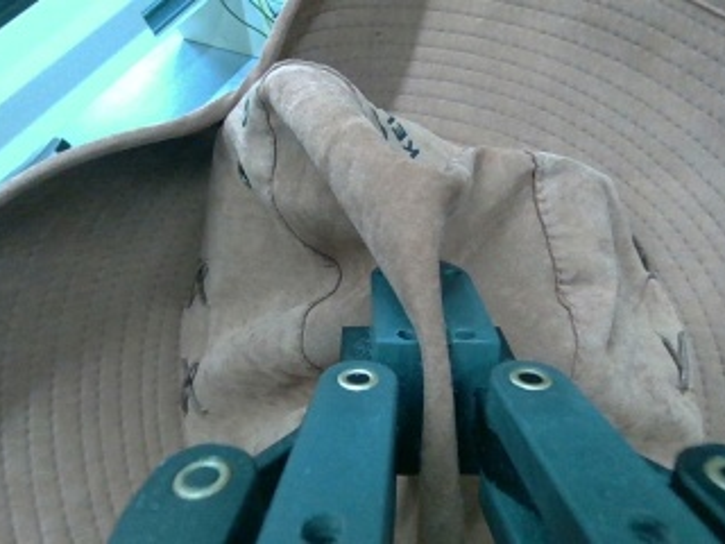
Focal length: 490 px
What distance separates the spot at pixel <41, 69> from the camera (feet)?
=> Depth: 4.1 ft.
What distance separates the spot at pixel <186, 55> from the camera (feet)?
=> Depth: 6.4 ft.
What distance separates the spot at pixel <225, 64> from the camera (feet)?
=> Depth: 6.1 ft.
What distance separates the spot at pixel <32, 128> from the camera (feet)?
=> Depth: 4.3 ft.
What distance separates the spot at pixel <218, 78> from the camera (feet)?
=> Depth: 6.0 ft.
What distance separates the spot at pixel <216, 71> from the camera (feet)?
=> Depth: 6.1 ft.
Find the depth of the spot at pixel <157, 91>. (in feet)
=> 6.1 ft from the camera.
